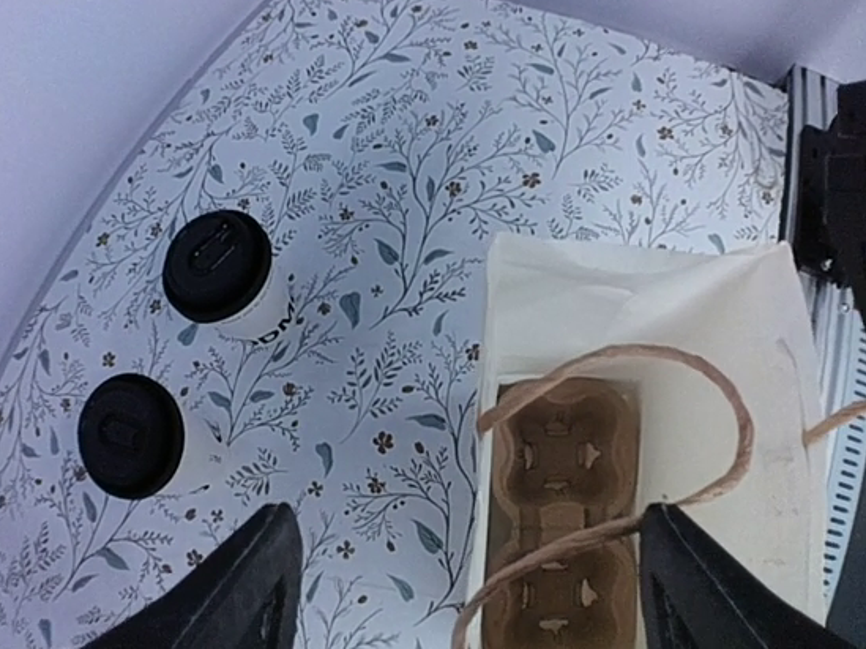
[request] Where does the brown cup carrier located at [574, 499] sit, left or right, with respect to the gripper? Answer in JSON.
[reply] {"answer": "right"}
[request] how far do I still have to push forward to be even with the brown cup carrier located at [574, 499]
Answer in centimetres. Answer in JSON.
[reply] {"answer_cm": 18.5}
